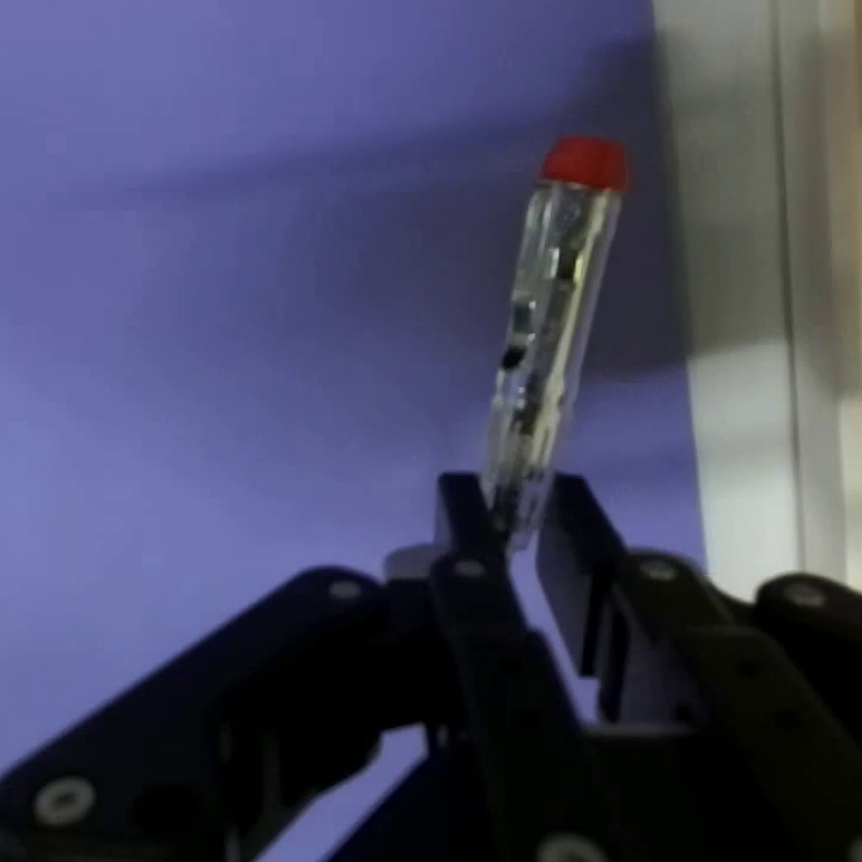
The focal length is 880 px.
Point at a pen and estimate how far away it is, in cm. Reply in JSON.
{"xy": [545, 341], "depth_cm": 16.4}
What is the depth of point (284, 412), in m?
0.237
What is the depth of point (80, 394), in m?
0.236
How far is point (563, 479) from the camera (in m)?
0.163
